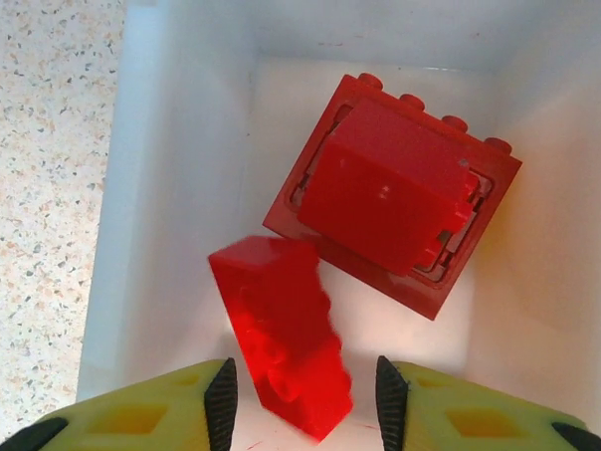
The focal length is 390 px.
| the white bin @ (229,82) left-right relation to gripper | Left. |
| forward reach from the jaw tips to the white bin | 73 millimeters. |
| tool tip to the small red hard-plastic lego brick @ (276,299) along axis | 24 millimeters. |
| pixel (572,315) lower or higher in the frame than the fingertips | Higher. |
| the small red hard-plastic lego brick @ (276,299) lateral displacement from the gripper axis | Left: 9 millimeters. |
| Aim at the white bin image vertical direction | Up. |
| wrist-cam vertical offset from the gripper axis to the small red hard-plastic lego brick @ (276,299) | Up: 7 millimeters. |
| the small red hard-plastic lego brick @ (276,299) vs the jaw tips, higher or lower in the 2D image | Higher. |
